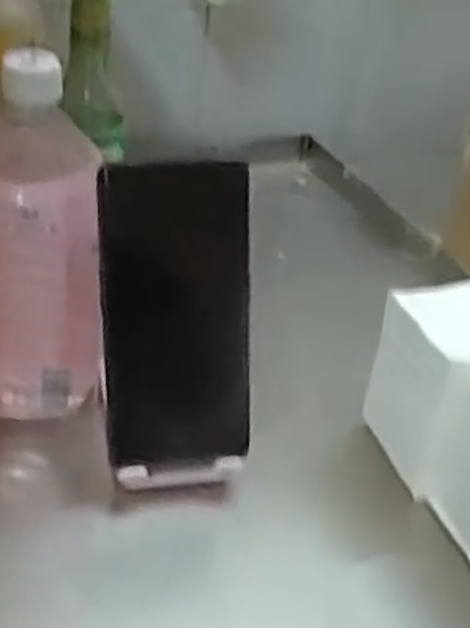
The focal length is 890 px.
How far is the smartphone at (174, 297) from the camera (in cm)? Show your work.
Edge pixels: (174, 162), (174, 465)
True size across the view: about 15.7 cm
Size in the image = 465 - 162 = 303 px
Distance = focal length * true size / size in the image = 890 * 15.7 / 303 = 46.1 cm
